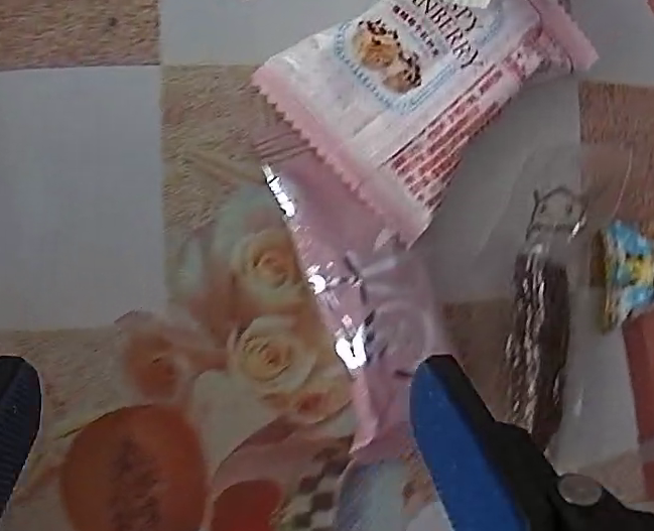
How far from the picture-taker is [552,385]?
0.191 meters

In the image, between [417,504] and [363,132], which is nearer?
[363,132]

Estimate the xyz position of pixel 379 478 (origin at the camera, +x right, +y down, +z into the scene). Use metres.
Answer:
(0.017, 0.064, 0.179)

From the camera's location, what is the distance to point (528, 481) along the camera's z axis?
8.1 cm

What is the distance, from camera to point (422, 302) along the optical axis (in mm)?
168

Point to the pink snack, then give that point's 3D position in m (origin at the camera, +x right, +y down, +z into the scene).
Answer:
[366, 315], at (0.010, 0.013, 0.161)

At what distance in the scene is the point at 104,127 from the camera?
0.468 ft

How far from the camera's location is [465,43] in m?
0.144

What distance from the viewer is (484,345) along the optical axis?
7.14 inches

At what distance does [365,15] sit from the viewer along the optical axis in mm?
143

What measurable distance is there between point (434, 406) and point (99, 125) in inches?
4.01

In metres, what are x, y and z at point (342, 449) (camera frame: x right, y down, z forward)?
(0.005, 0.053, 0.174)

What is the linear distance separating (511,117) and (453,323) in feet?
0.203

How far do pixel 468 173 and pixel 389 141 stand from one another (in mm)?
33

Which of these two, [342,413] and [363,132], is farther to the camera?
[342,413]

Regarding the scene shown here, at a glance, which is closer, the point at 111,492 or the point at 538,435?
the point at 111,492

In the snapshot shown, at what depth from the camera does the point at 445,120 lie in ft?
0.485

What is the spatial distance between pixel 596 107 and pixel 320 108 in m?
0.095
